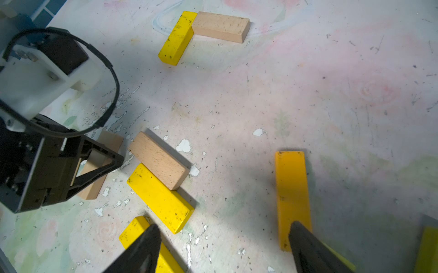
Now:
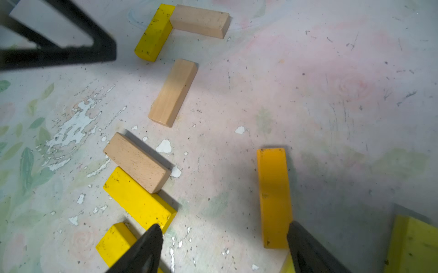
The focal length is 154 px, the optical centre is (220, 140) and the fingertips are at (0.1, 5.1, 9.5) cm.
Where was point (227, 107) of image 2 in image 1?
[245, 110]
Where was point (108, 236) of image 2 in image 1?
[130, 228]
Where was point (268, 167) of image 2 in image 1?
[285, 170]
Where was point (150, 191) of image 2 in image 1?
[170, 187]
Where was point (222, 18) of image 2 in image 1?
[242, 24]
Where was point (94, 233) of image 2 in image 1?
[116, 224]
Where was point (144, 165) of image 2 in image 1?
[164, 163]
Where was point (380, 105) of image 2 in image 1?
[407, 110]
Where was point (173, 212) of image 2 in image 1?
[191, 209]
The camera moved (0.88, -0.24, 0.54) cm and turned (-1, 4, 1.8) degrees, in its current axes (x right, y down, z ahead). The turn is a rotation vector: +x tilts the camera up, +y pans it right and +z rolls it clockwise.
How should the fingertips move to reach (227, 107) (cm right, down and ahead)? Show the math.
In image 1: (245, 110)
Lens distortion: small
Corrected for the turn = (245, 110) rotated by (1, -4, -1.8) degrees = (233, 107)
Parallax in x = 233 - 227 = 6 px, too small to triangulate
Depth ≈ 20.4 cm
Right of the camera ≈ 1.0 cm
Down from the camera ≈ -4.1 cm
Offset = (right, down, depth) - fingertips = (1.0, -4.1, 20.4) - (0.1, 5.1, 9.5) = (0.9, -9.2, 10.9) cm
Between the fingers? no
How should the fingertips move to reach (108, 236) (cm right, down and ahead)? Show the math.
In image 1: (130, 228)
Lens distortion: small
Corrected for the turn = (130, 228) rotated by (1, -4, -1.8) degrees = (119, 231)
Parallax in x = 119 - 108 = 11 px
Pixels from centre = 119 - 220 = -101 px
Depth = (focal length × move right - pixels from centre × move ahead) / parallax = (154 × 0.88 - (-101) × 0.54) / 11 = (135.52 - (-54.54)) / 11 = 190.06 / 11 = 17.3 cm
Right of the camera ≈ -12.7 cm
Down from the camera ≈ 10.1 cm
Offset = (right, down, depth) - fingertips = (-12.7, 10.1, 17.3) - (0.1, 5.1, 9.5) = (-12.8, 5.0, 7.8) cm
Between the fingers? no
